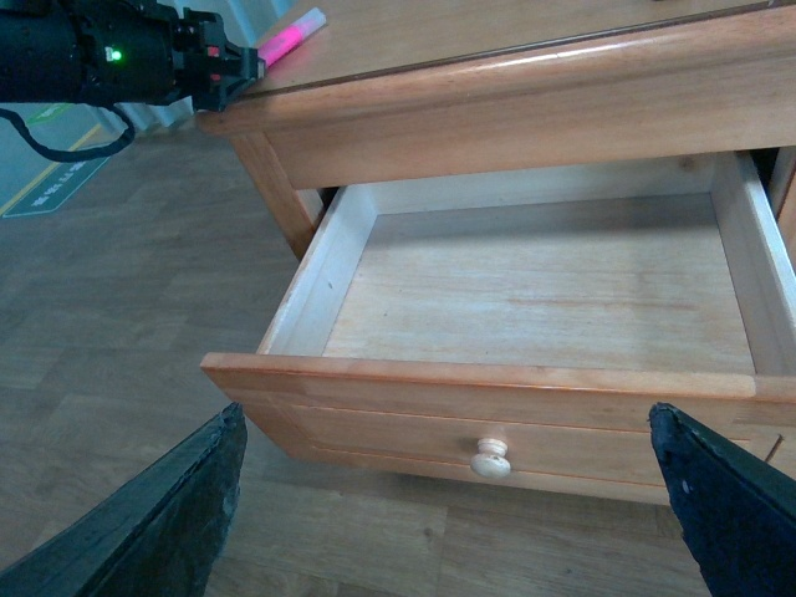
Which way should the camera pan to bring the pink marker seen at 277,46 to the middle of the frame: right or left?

Left

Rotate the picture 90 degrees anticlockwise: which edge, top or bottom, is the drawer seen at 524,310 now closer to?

Top

